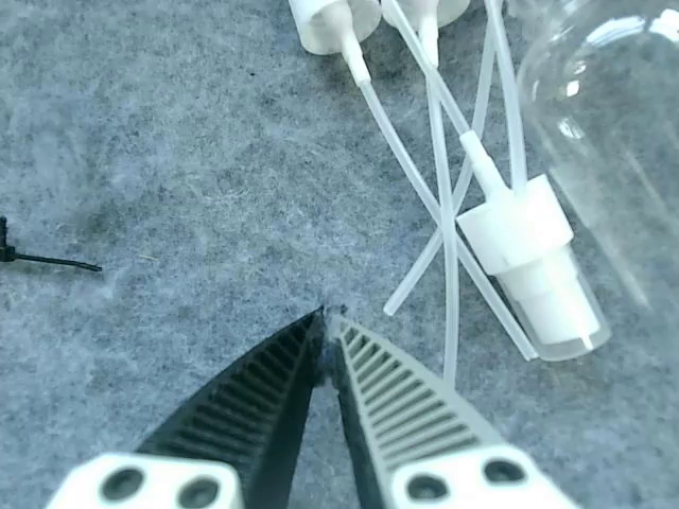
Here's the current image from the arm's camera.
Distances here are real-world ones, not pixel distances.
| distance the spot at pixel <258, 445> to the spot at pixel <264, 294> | 2.2 inches |
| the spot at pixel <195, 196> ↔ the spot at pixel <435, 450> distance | 3.8 inches |
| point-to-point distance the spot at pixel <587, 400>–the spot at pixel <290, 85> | 4.6 inches |
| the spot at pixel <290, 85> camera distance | 5.4 inches |
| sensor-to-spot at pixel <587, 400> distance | 4.8 inches |
